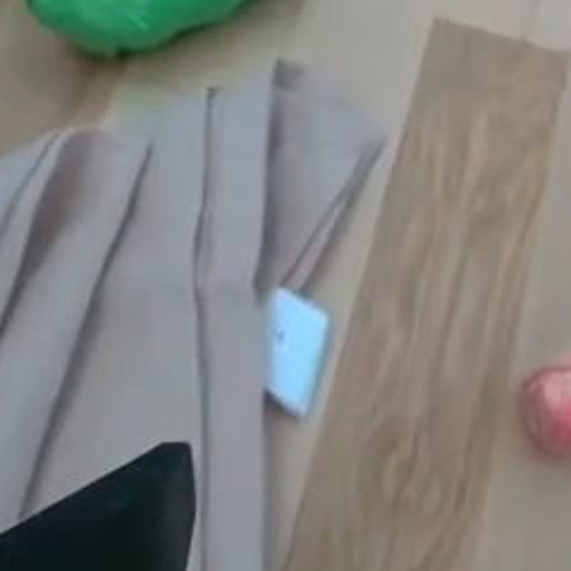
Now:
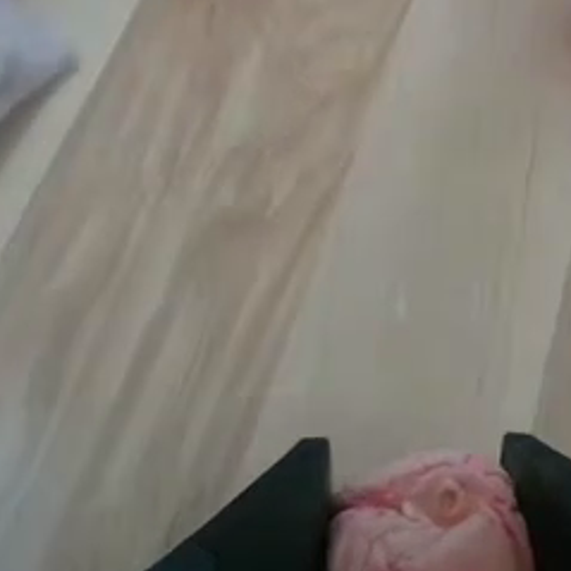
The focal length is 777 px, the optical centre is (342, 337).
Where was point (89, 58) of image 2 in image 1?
[392, 133]
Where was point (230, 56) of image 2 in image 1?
[467, 123]
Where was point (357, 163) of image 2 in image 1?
[549, 178]
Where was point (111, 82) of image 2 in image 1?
[406, 147]
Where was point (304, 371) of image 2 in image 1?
[539, 297]
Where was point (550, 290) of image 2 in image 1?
out of view
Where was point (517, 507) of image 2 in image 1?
on the gripper
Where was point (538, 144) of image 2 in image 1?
out of view
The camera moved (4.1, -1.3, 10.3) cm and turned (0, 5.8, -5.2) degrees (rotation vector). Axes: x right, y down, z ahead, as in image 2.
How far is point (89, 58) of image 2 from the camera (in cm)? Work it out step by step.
In image 1: (392, 133)
Lens distortion: small
Without the rotation = (392, 133) rotated by (0, -5.8, 5.2) degrees = (332, 135)
Shift in x = 332 - 89 = 243 px
Pixels from centre = 332 - 342 = -10 px
Depth = (focal length × move right - pixels from centre × move ahead) / shift = (777 × 4.1 - (-10) × 10.3) / 243 = (3185.7 - (-103)) / 243 = 3288.7 / 243 = 13.5 cm
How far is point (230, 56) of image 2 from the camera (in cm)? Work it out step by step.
In image 1: (467, 123)
Lens distortion: small
Without the rotation = (467, 123) rotated by (0, -5.8, 5.2) degrees = (406, 134)
Shift in x = 406 - 230 = 176 px
Pixels from centre = 406 - 342 = 64 px
Depth = (focal length × move right - pixels from centre × move ahead) / shift = (777 × 4.1 - 64 × 10.3) / 176 = (3185.7 - 659.2) / 176 = 2526.5 / 176 = 14.4 cm
